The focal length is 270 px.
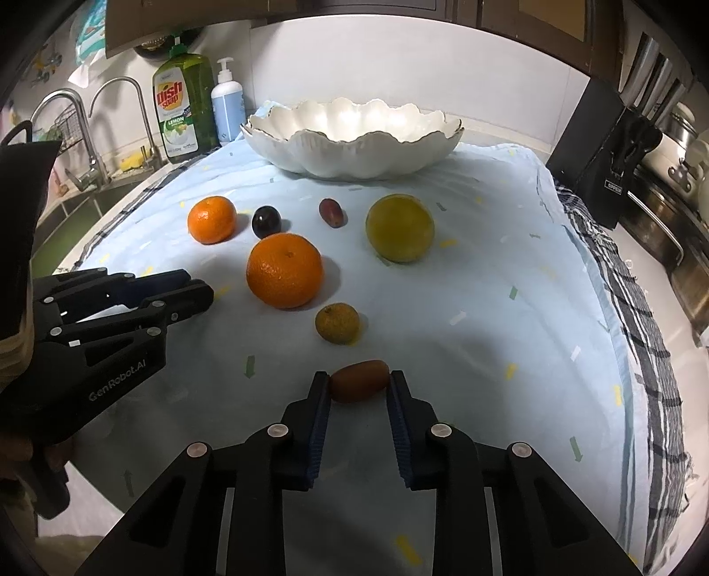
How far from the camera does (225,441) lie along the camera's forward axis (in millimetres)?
109

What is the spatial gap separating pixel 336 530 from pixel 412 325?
11.7cm

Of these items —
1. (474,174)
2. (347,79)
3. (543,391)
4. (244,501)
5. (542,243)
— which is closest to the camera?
(244,501)

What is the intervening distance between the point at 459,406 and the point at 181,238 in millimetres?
265

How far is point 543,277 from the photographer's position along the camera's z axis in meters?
0.188

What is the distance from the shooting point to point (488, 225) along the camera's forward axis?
233 millimetres

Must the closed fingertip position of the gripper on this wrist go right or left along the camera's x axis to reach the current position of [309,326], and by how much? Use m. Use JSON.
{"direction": "left", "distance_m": 0.029}

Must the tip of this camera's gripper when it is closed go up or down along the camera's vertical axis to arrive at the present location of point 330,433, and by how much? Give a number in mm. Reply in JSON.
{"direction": "down", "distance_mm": 23}

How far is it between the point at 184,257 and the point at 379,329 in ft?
0.579

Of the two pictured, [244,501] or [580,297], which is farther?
[580,297]

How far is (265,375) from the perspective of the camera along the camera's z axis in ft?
0.441

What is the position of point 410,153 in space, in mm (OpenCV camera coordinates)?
(50, -146, 231)

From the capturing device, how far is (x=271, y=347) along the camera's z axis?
0.146 metres

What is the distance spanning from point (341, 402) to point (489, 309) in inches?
4.45

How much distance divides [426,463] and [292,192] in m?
0.271

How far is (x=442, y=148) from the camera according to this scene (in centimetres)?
24.3

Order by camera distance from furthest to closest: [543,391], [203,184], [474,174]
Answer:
[474,174]
[203,184]
[543,391]

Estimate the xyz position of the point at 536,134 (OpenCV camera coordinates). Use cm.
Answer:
(34.2, -32.8, 36.5)

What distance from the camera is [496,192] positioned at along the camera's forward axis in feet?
0.944

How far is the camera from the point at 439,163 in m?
0.333

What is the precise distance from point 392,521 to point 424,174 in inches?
13.26

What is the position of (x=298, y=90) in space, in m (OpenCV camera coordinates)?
(-0.111, -0.400, 0.385)

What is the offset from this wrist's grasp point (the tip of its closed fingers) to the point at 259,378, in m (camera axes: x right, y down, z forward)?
(-0.053, 0.002, 0.004)

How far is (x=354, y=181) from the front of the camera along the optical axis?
0.278 m

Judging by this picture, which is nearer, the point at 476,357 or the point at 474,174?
the point at 476,357

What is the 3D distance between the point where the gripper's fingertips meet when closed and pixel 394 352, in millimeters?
27

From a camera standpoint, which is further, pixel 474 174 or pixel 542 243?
pixel 474 174
